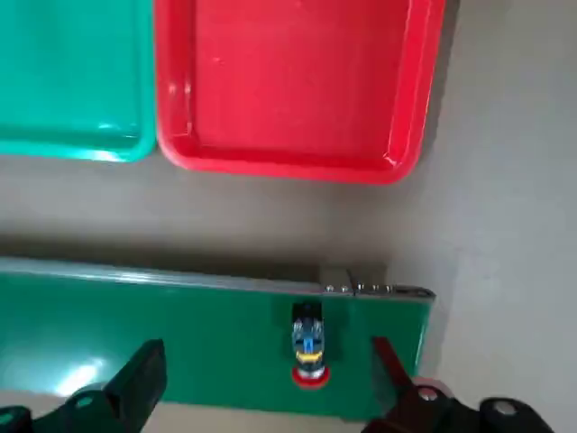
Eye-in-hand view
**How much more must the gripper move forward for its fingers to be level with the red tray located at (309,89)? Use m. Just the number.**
0.224

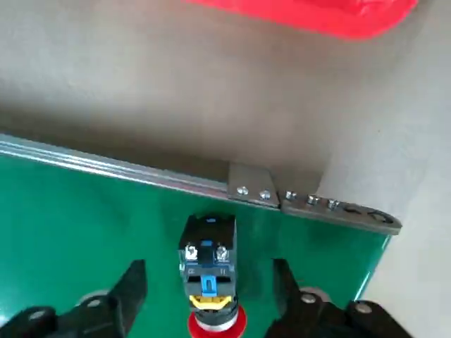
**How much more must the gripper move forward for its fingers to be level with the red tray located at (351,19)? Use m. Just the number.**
0.026

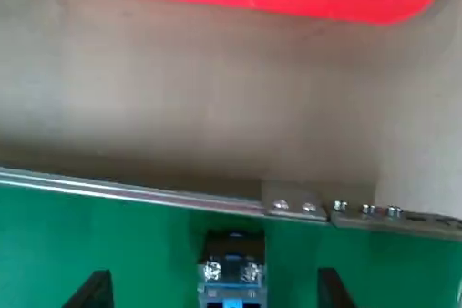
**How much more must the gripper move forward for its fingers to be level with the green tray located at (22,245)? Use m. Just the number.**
0.036

